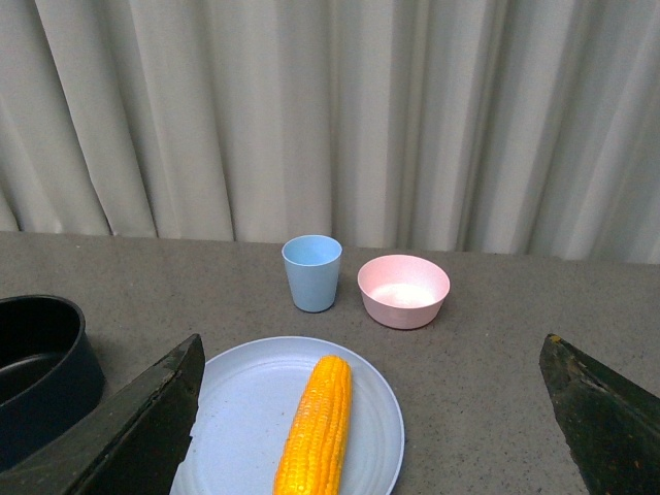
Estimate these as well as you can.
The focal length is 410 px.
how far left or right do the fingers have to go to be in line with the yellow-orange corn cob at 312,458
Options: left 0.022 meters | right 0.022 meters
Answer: left 0.022 meters
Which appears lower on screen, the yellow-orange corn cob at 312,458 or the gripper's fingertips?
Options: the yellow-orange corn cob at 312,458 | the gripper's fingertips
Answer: the yellow-orange corn cob at 312,458
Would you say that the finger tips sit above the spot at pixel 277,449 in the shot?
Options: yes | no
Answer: yes
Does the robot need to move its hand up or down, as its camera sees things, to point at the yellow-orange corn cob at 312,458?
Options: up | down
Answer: down
